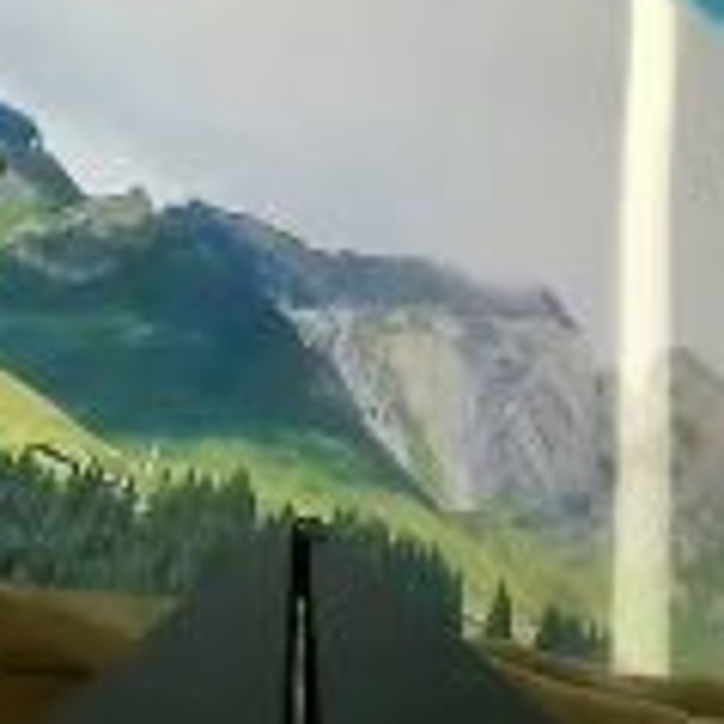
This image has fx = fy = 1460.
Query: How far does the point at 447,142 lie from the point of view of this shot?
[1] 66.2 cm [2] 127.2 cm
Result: [1]
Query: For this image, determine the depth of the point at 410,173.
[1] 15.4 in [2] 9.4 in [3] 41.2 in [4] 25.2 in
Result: [4]
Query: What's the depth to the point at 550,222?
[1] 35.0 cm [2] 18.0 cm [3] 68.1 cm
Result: [3]
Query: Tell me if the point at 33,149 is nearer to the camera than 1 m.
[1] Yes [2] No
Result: [1]
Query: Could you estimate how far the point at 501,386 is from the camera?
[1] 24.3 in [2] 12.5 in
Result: [1]
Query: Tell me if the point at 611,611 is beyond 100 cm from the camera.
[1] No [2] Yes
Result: [1]
